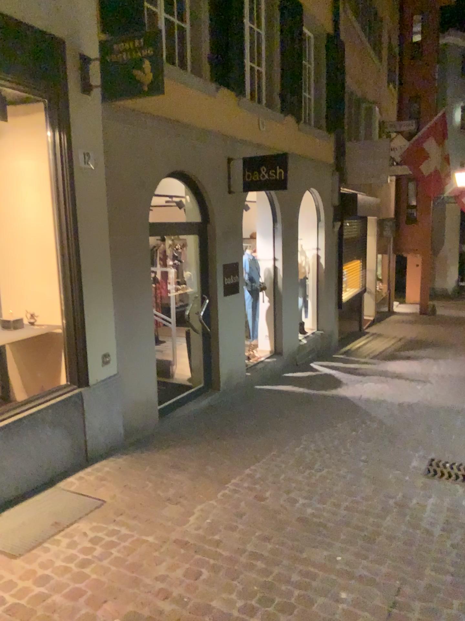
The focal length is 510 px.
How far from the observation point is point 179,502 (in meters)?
3.56

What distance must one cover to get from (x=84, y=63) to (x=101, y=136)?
22.0 inches

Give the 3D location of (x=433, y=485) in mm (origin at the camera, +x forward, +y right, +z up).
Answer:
(3979, 1564, -1402)

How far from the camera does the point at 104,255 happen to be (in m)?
4.40

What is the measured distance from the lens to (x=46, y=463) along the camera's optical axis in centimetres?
389

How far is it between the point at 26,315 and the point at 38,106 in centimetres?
166

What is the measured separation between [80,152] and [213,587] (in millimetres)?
3235

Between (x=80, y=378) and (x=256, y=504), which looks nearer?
(x=256, y=504)

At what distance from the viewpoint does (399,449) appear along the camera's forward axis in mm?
4680

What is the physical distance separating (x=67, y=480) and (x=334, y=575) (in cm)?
212

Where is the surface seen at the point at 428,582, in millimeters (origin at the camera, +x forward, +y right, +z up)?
(2721, 1044, -1472)

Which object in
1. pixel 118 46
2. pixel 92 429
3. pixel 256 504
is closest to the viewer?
pixel 256 504

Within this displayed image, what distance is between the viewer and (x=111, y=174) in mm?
4512

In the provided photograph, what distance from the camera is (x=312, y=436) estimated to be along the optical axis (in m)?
4.93

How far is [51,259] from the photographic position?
4164 mm

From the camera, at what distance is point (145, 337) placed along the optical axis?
4910mm

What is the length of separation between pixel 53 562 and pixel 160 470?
52.8 inches

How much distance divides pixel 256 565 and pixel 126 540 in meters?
0.80

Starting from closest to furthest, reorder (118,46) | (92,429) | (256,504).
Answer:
(256,504) → (118,46) → (92,429)

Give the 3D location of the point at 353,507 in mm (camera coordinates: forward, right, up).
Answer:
(3564, 847, -1407)

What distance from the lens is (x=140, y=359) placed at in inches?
192

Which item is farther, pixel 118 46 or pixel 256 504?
pixel 118 46
